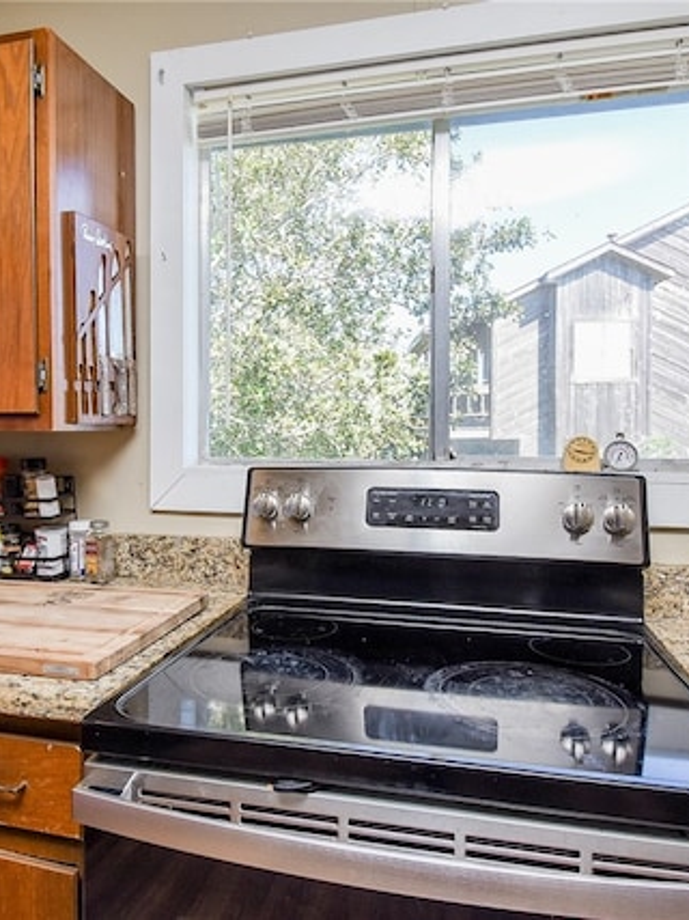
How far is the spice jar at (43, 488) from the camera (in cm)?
153.5
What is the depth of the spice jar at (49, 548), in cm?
150.5
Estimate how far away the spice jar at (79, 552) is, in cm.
151.2
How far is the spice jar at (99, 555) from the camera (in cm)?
152.7
